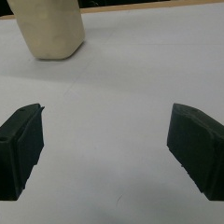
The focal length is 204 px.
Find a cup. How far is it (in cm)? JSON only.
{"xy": [51, 28], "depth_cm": 28.4}
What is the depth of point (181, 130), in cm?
8.9
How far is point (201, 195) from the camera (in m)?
0.139
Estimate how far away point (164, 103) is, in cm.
20.9
